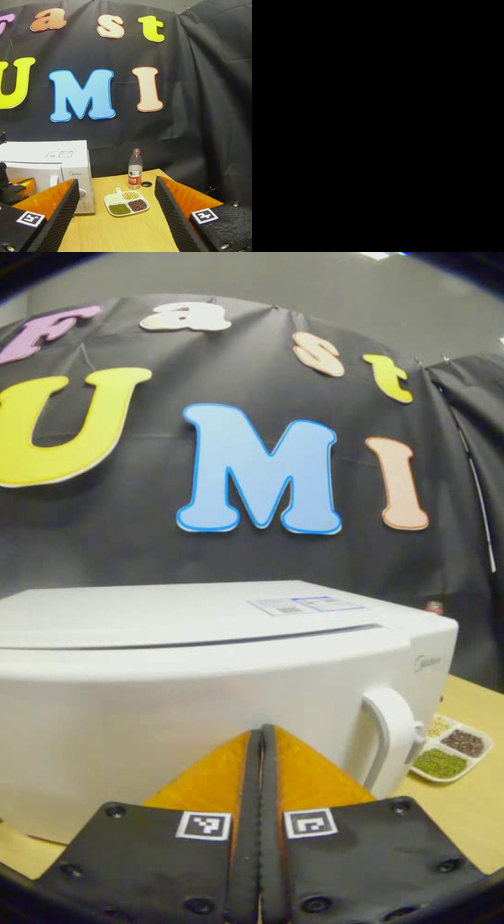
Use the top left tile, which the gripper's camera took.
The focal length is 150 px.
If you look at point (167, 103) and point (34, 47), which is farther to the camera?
point (167, 103)

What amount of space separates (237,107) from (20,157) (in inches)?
40.99

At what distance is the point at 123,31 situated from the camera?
0.76 meters

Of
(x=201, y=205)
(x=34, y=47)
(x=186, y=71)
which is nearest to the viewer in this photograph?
(x=201, y=205)

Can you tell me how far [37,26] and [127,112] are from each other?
0.81m

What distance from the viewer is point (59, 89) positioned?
0.69 metres

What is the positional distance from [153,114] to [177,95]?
8.49 inches

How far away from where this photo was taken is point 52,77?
665 millimetres

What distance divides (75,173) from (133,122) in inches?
19.98

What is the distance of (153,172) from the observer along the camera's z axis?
2.709 feet

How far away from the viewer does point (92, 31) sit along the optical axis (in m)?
0.70

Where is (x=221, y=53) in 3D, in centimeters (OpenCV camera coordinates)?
(57.9, -47.0, 66.4)

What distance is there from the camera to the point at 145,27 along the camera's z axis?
791mm

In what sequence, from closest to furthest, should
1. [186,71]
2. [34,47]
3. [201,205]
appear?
[201,205]
[34,47]
[186,71]

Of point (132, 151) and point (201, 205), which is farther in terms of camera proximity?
point (132, 151)

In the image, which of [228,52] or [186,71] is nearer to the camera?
[228,52]

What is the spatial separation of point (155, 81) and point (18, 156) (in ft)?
2.66

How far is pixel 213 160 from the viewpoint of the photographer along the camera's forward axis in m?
0.82

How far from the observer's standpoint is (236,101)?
66.7 centimetres

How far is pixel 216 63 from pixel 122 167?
905 mm

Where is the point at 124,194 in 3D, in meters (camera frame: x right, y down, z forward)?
(-0.001, 0.323, 0.565)

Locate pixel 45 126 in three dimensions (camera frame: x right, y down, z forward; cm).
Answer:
(-40.4, 0.7, 68.2)

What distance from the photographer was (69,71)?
0.69 meters
